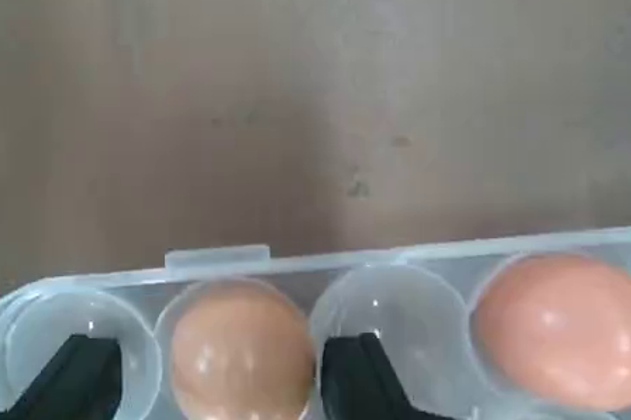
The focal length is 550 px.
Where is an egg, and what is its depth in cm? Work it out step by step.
Position in the image: (572, 330)
Opposite edges: (546, 397), (608, 264)
Apparent span = √((608 - 546)² + (397 - 264)²) = 147 px
Physical span ≈ 3.9 cm
Depth = focal length × physical span / apparent span = 550 × 3.9 / 147 = 14.6 cm
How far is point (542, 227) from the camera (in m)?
0.184
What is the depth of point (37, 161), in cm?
19.2
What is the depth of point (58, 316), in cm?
17.3
